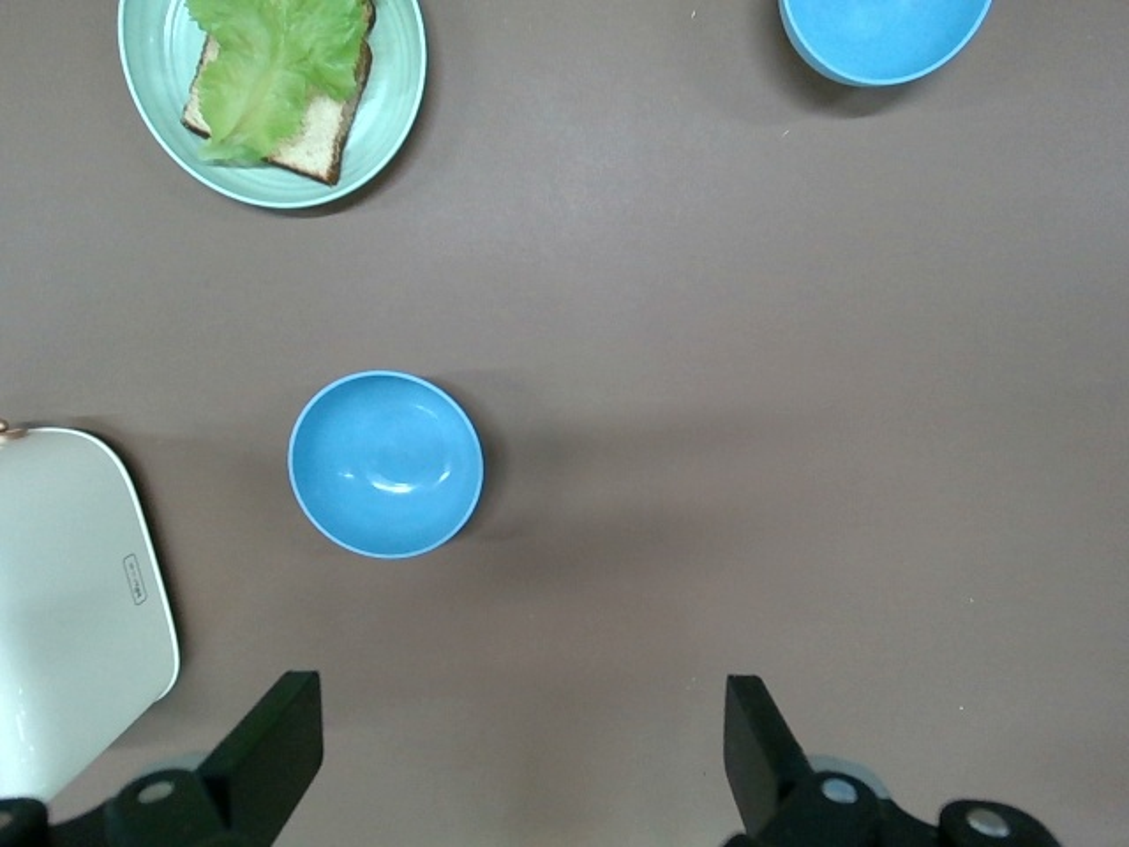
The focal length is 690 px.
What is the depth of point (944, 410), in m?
0.518
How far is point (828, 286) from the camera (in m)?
0.498
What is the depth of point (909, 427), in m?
0.521
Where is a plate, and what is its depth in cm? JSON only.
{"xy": [159, 36], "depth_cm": 45.0}
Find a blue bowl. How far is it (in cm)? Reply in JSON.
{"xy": [385, 450], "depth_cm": 50.5}
